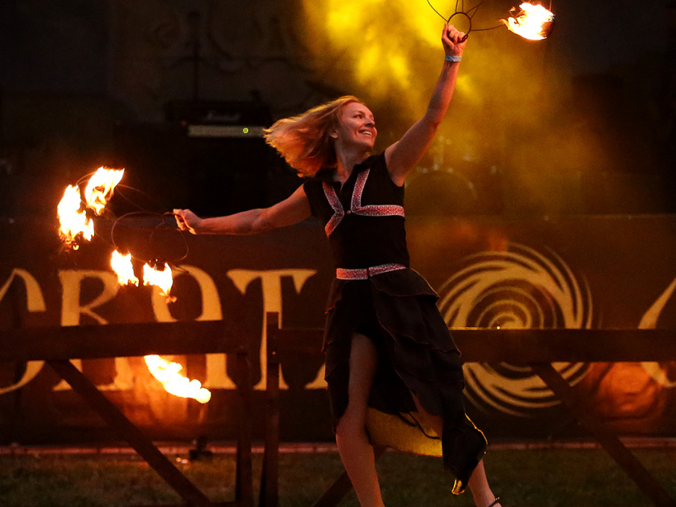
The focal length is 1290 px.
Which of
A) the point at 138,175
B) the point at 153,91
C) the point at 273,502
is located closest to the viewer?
the point at 273,502

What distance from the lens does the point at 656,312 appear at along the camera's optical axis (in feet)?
35.5

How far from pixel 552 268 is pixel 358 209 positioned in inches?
211

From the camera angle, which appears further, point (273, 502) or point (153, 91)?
point (153, 91)

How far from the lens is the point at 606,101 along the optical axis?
1652cm

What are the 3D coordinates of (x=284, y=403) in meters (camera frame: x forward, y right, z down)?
(10.41, -0.43, 1.21)

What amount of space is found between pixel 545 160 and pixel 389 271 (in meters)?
10.5

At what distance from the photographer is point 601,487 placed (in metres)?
9.27

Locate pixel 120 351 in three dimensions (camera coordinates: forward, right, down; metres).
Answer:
(7.02, -1.19, 0.53)

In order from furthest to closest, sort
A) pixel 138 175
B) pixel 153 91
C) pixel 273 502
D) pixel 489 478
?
1. pixel 153 91
2. pixel 138 175
3. pixel 489 478
4. pixel 273 502

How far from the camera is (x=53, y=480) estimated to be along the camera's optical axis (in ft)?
30.7

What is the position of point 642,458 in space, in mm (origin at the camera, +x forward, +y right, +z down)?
(10766, 2527, 1698)

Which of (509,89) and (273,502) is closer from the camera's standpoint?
(273,502)

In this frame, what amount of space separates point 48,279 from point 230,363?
1.63 metres

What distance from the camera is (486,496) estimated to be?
5653mm

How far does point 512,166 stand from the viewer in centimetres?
1513

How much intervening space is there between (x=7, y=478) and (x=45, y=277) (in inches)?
69.0

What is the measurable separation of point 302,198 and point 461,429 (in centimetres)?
130

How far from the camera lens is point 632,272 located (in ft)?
35.6

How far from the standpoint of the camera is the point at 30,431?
1023 centimetres

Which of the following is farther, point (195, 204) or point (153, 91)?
point (153, 91)

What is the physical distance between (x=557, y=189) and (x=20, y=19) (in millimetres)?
7284

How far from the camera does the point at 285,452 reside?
421 inches
